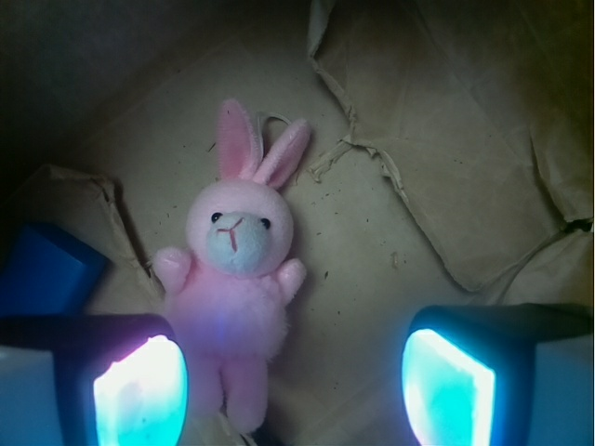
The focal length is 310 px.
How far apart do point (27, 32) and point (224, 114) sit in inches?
2.97

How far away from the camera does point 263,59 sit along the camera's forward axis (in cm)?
13.1

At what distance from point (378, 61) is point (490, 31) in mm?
48

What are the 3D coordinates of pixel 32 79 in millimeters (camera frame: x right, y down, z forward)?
(-94, -55, 105)

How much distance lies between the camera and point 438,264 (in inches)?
5.09

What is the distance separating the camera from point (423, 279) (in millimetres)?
129

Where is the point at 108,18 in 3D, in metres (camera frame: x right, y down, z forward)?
(-0.065, -0.078, 0.107)

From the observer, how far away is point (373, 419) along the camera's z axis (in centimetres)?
12.4

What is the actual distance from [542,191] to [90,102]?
7.81 inches

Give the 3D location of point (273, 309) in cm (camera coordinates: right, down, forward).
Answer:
(-0.3, 2.8, 10.4)

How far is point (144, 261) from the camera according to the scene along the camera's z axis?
0.125 metres

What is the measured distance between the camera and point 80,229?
122mm

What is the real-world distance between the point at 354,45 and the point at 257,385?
0.451 feet

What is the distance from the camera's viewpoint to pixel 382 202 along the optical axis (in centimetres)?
13.2

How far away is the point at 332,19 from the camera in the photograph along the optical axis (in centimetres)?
12.4

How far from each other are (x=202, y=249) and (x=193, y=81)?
76mm

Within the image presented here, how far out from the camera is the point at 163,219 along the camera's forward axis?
0.127 m

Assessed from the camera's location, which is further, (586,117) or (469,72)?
(469,72)

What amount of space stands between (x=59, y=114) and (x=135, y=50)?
4.0 cm
